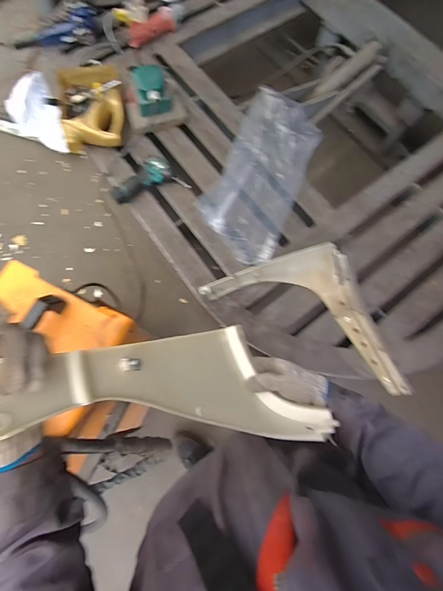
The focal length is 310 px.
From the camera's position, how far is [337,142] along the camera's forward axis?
1668 millimetres

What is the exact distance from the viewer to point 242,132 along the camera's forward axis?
3.283ft

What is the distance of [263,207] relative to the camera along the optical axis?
0.961m

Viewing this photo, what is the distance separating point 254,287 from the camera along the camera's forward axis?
3.047 feet

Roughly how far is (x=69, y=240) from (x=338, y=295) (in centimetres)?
127.6

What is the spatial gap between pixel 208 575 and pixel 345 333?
0.765m

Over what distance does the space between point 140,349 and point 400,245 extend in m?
0.948

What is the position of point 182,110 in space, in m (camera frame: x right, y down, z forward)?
(-0.139, -0.669, 1.067)

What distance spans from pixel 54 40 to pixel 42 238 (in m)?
0.834

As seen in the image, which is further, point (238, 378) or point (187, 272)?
point (187, 272)

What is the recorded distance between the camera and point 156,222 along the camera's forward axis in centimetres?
97.2

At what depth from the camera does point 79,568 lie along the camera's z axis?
0.308m

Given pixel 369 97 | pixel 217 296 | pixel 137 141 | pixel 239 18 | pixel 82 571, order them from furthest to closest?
pixel 369 97
pixel 239 18
pixel 137 141
pixel 217 296
pixel 82 571

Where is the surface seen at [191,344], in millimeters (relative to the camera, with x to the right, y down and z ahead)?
(-47, 74, 484)

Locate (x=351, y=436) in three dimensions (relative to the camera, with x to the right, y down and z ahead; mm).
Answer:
(182, 196, 458)

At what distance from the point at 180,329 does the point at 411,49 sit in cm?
152.6

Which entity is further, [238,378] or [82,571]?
[238,378]

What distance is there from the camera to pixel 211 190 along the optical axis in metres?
0.988

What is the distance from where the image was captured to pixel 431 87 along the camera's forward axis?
1240mm

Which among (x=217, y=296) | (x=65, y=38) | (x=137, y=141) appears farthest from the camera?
(x=65, y=38)

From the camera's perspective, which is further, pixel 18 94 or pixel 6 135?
pixel 6 135

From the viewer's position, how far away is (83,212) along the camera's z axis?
5.022 ft

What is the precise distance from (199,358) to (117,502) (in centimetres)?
118.4
